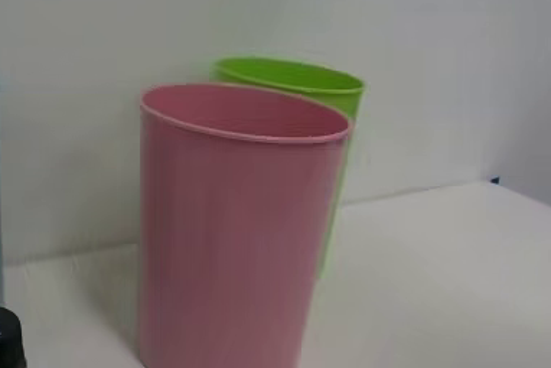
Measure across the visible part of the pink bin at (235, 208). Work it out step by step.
Physical span ≈ 13.7 cm
Opposite edges: (141, 239), (320, 241)
Span in the image = √((320 − 141)² + (241 − 239)²) = 179 px
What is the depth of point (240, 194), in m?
0.378
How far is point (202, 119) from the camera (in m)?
0.500
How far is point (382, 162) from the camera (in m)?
0.884
